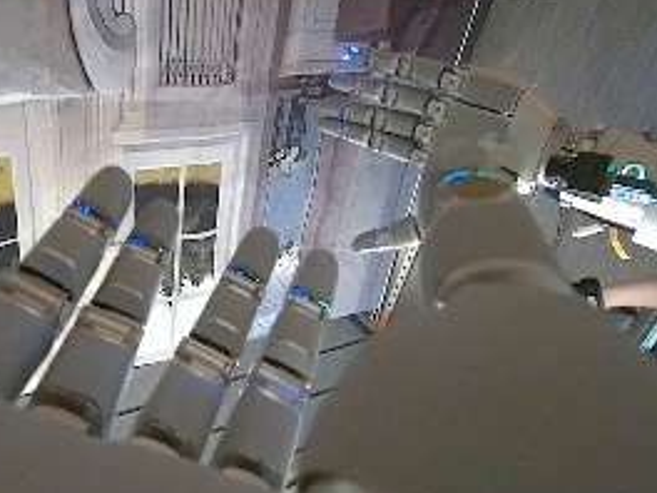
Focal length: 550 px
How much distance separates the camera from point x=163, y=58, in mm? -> 823 mm.
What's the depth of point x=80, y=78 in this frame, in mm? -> 757 mm.
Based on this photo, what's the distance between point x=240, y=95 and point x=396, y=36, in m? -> 0.354 m.
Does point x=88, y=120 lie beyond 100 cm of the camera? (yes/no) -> No.
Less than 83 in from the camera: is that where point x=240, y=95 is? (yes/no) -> Yes.
